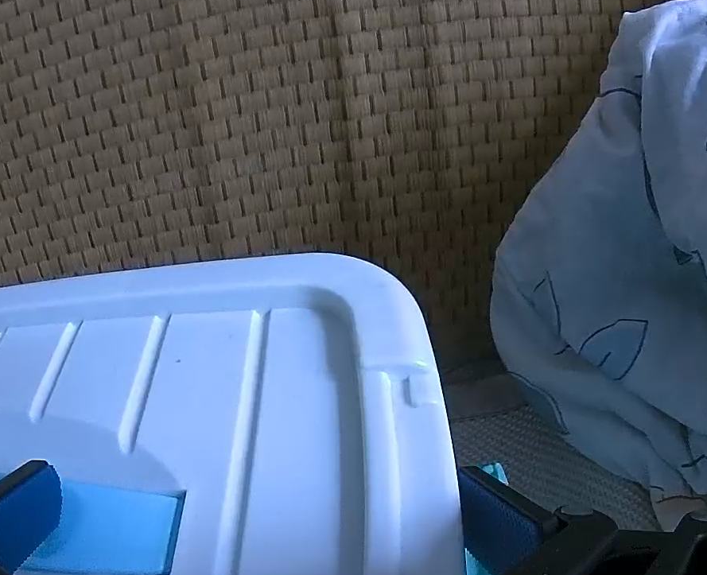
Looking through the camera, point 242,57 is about 0.307 m away.
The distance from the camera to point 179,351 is 0.157 m.
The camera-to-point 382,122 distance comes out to 0.326 m.
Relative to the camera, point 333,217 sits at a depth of 0.351 m.
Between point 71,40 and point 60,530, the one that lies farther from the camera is point 71,40.
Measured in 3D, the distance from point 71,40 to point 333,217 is 0.186 m.
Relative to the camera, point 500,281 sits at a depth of 0.296 m.
